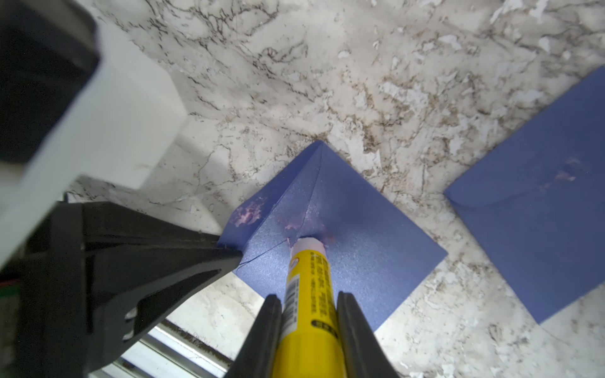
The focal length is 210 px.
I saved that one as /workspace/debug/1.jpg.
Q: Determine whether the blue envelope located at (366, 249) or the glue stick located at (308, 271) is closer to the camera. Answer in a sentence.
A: Of the blue envelope located at (366, 249) and the glue stick located at (308, 271), the one in front from the camera's view is the glue stick.
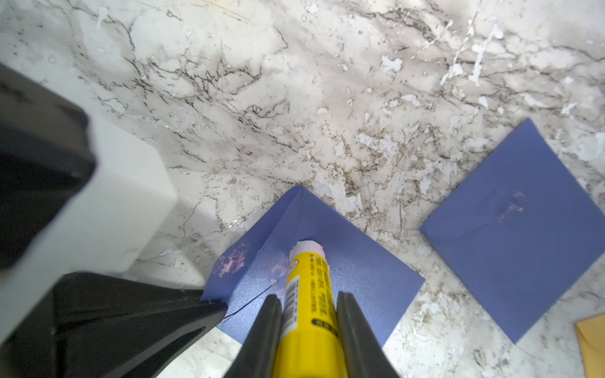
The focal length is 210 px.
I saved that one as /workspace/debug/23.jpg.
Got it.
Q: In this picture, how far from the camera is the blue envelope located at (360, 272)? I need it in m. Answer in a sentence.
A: Relative to the camera, the blue envelope located at (360, 272) sits at a depth of 0.15 m.
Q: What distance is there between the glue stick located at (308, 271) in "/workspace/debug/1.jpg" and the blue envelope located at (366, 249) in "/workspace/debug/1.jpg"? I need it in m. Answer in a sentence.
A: The vector from the glue stick located at (308, 271) in "/workspace/debug/1.jpg" to the blue envelope located at (366, 249) in "/workspace/debug/1.jpg" has a length of 0.06 m.
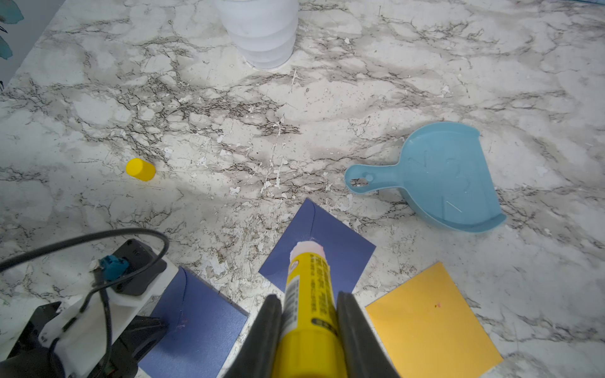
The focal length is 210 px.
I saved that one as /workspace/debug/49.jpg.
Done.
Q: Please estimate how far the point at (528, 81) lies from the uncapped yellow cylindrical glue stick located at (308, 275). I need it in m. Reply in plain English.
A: Straight-line distance, the point at (528, 81) to the uncapped yellow cylindrical glue stick located at (308, 275): 0.47 m.
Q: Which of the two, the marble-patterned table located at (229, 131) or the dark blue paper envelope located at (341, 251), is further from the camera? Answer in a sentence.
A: In terms of distance to the camera, between the marble-patterned table located at (229, 131) and the dark blue paper envelope located at (341, 251) the larger belongs to the marble-patterned table.
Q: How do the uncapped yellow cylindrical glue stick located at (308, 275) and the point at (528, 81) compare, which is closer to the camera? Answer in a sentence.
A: Measured from the camera, the closer of the uncapped yellow cylindrical glue stick located at (308, 275) and the point at (528, 81) is the uncapped yellow cylindrical glue stick located at (308, 275).
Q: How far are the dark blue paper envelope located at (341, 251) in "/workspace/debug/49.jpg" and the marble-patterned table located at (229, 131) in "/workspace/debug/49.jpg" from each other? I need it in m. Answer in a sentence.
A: The dark blue paper envelope located at (341, 251) in "/workspace/debug/49.jpg" and the marble-patterned table located at (229, 131) in "/workspace/debug/49.jpg" are 0.24 m apart.
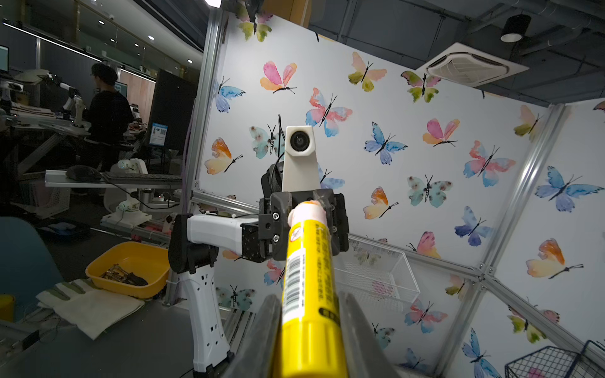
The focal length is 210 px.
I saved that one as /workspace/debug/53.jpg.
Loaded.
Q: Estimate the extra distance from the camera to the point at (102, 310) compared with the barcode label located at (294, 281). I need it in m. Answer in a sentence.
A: The point at (102, 310) is farther from the camera than the barcode label located at (294, 281) by 0.54 m.
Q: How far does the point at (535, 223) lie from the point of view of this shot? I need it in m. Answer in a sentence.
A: The camera is separated from the point at (535, 223) by 0.63 m.
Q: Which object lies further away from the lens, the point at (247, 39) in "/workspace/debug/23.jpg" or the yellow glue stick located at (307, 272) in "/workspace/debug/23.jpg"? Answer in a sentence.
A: For the point at (247, 39) in "/workspace/debug/23.jpg" versus the yellow glue stick located at (307, 272) in "/workspace/debug/23.jpg", the deeper object is the point at (247, 39) in "/workspace/debug/23.jpg".
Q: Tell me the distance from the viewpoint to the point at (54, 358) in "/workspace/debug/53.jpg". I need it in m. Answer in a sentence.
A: The point at (54, 358) in "/workspace/debug/53.jpg" lies at roughly 0.51 m from the camera.
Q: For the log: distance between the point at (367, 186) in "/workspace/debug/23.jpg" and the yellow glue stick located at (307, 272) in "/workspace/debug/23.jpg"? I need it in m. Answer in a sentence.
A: The vector from the point at (367, 186) in "/workspace/debug/23.jpg" to the yellow glue stick located at (307, 272) in "/workspace/debug/23.jpg" has a length of 0.08 m.
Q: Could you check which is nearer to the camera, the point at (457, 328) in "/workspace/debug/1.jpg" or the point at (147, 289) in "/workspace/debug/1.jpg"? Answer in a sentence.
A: Between the point at (147, 289) in "/workspace/debug/1.jpg" and the point at (457, 328) in "/workspace/debug/1.jpg", the nearer to the camera turns out to be the point at (147, 289) in "/workspace/debug/1.jpg".
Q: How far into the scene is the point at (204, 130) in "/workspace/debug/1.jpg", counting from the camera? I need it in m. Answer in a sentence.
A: The distance between the lens and the point at (204, 130) in "/workspace/debug/1.jpg" is 0.15 m.
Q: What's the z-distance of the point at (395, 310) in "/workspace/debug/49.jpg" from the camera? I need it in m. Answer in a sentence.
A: Relative to the camera, the point at (395, 310) in "/workspace/debug/49.jpg" sits at a depth of 0.25 m.
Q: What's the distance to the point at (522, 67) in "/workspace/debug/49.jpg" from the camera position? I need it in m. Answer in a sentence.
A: The distance between the lens and the point at (522, 67) in "/workspace/debug/49.jpg" is 0.34 m.
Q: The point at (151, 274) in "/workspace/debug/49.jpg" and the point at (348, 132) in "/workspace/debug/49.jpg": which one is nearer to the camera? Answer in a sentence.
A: Of the two, the point at (151, 274) in "/workspace/debug/49.jpg" and the point at (348, 132) in "/workspace/debug/49.jpg", the one nearest the camera is the point at (151, 274) in "/workspace/debug/49.jpg".
